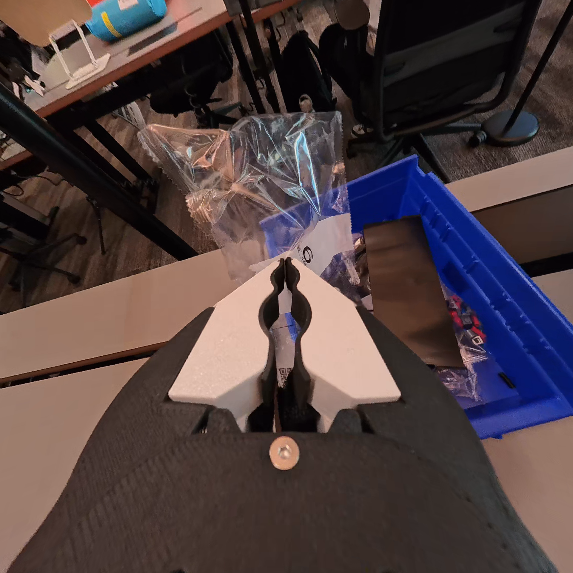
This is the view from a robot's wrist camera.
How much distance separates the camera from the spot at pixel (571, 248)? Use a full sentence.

The camera sees the spot at pixel (571, 248) at a depth of 12 inches.

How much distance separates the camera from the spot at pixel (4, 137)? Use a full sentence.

The camera sees the spot at pixel (4, 137) at a depth of 56 inches.

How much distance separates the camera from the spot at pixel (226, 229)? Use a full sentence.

The camera sees the spot at pixel (226, 229) at a depth of 6 inches.

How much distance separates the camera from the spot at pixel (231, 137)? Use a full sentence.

The camera sees the spot at pixel (231, 137) at a depth of 6 inches.

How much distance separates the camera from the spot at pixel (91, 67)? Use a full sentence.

The camera sees the spot at pixel (91, 67) at a depth of 43 inches.

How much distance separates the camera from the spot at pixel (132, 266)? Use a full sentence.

The camera sees the spot at pixel (132, 266) at a depth of 67 inches.

